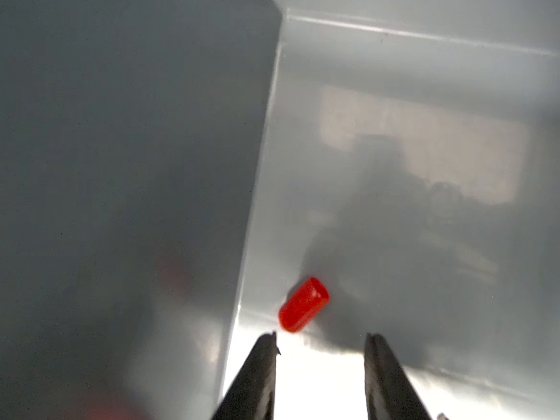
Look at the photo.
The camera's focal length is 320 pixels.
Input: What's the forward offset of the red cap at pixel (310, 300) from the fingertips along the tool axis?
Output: Approx. 1.7 centimetres
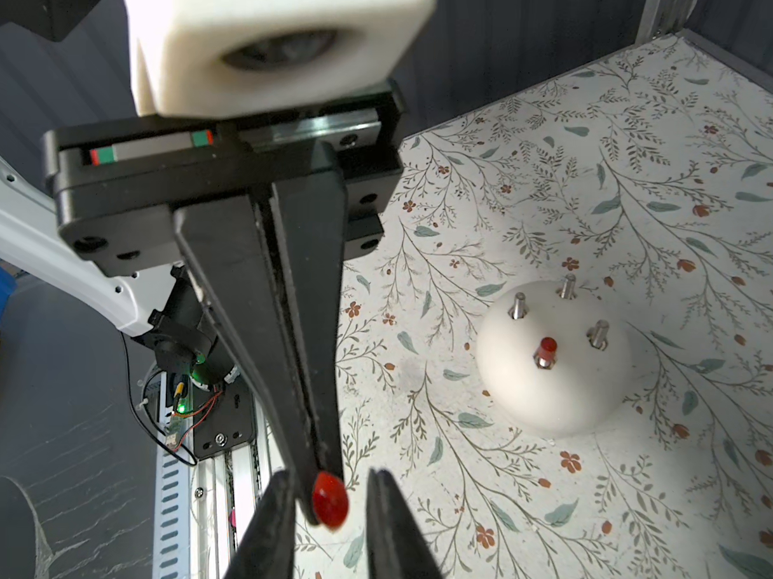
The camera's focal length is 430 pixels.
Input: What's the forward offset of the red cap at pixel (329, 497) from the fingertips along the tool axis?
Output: Approx. 0.7 centimetres
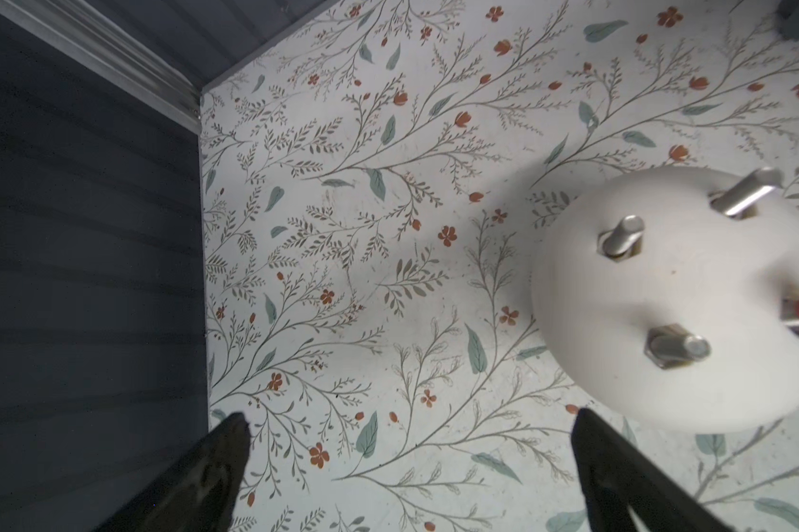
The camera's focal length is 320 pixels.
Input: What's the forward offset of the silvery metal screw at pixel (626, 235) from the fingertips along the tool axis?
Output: Approx. 4.1 centimetres
